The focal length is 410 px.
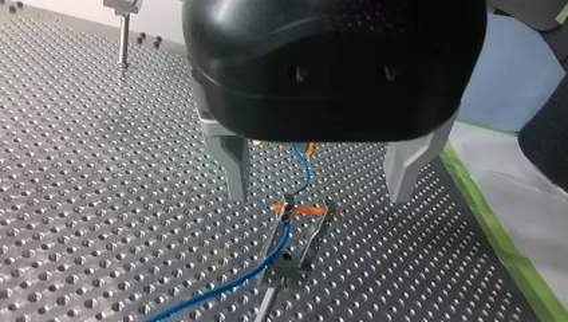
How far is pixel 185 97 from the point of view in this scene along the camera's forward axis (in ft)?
2.06

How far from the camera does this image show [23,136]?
17.66 inches

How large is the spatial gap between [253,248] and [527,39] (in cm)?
121.5

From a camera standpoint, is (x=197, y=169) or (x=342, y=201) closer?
(x=197, y=169)

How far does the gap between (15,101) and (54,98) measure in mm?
43

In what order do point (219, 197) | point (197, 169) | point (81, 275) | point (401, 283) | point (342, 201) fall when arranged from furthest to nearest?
point (342, 201), point (197, 169), point (219, 197), point (401, 283), point (81, 275)

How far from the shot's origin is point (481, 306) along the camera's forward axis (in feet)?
1.45

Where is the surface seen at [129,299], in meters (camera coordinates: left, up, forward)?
(0.128, -0.101, 0.328)

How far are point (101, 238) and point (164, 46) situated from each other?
19.26 inches

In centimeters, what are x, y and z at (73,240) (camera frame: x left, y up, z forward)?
(18.9, -5.9, 35.9)

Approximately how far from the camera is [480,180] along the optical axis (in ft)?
2.28

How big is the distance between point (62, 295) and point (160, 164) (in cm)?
19.7

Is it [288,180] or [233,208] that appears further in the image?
[288,180]

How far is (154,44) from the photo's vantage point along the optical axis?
75.1cm

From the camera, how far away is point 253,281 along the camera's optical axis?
38.0 centimetres

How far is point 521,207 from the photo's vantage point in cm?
66.1

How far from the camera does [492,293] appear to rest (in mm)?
465

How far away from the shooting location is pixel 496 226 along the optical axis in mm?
584

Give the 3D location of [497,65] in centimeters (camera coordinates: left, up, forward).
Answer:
(-58.2, 30.3, 113.9)

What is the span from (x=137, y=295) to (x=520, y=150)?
2.747 ft

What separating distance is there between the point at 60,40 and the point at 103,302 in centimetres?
51.1

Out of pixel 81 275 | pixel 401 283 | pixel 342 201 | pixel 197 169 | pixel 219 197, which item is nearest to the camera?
pixel 81 275

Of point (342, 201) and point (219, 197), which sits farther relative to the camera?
point (342, 201)
